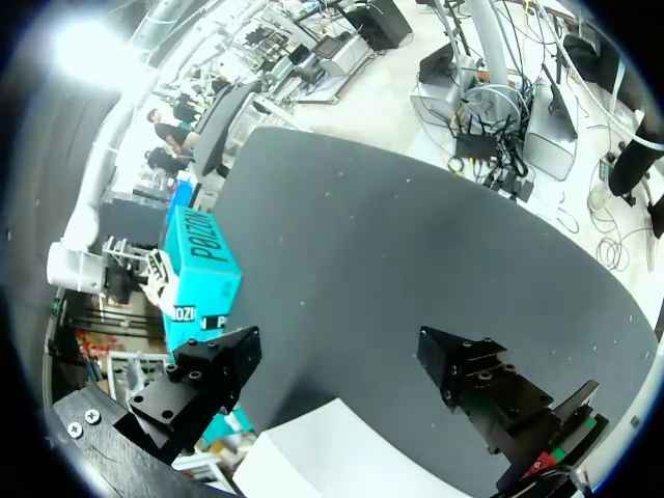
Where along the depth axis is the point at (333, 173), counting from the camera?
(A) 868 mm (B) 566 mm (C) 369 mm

C

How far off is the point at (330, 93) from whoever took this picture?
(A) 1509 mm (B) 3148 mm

A

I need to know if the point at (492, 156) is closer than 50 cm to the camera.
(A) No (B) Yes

A

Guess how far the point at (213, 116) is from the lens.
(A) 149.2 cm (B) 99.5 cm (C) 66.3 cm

A

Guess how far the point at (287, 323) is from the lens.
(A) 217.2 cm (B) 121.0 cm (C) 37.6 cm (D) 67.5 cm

C

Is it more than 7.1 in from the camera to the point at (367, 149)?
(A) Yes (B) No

A

